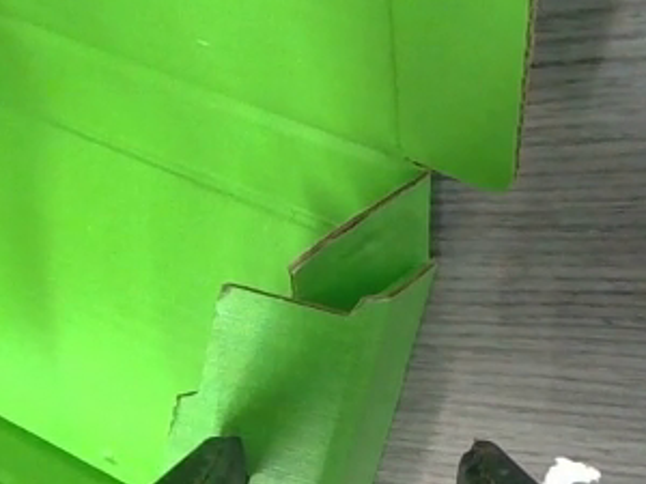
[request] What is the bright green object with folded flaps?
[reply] A cardboard box.
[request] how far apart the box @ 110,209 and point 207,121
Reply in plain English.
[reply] Looks like 33 mm.
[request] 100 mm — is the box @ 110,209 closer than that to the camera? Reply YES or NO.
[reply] NO.
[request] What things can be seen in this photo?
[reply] A green cardboard box, a grey wood-grain surface, dark gripper tips and a small white object.
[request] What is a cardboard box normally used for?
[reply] It is used for packing, storing or shipping things.
